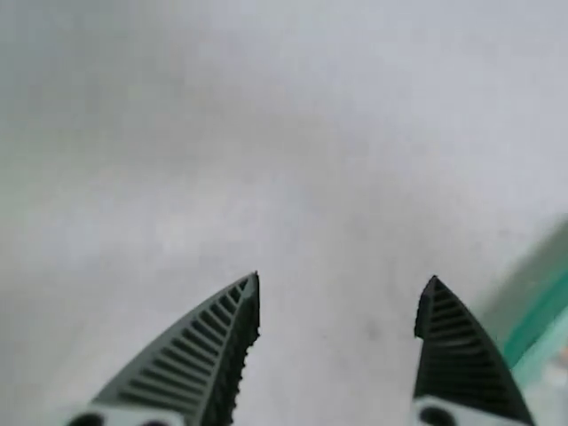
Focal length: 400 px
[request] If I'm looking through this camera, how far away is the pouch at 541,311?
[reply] 18.5cm.
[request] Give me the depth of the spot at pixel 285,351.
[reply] 17.4cm.
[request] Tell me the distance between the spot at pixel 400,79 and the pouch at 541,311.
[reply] 12.5cm.
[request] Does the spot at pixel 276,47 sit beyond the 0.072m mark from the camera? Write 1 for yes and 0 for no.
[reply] 1
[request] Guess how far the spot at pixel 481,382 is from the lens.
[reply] 8.3cm.
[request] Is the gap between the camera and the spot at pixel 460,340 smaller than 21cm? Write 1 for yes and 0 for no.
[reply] 1
